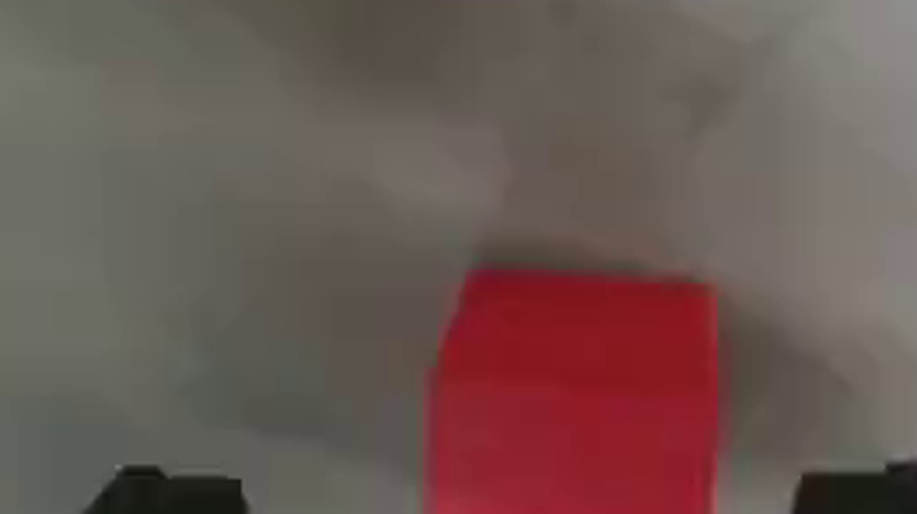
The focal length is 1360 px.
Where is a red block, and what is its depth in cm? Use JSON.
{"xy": [575, 449], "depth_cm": 16.0}
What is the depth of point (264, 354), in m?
0.196
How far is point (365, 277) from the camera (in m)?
0.193
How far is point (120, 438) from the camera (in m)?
0.200
